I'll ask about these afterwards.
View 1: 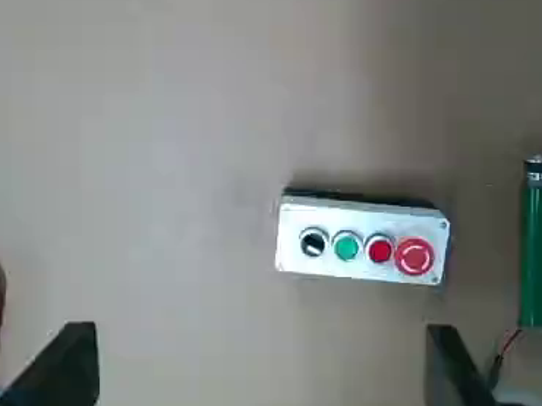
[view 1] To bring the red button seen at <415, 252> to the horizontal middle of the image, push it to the left.
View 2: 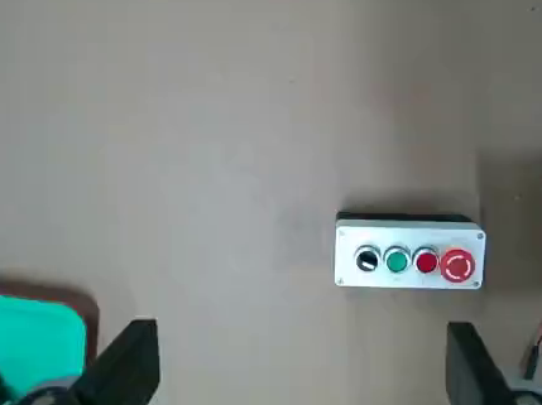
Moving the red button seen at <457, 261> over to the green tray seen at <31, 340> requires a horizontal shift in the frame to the left.
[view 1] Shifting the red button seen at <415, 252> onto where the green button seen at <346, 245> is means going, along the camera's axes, 7cm to the left, 1cm up and 1cm forward.
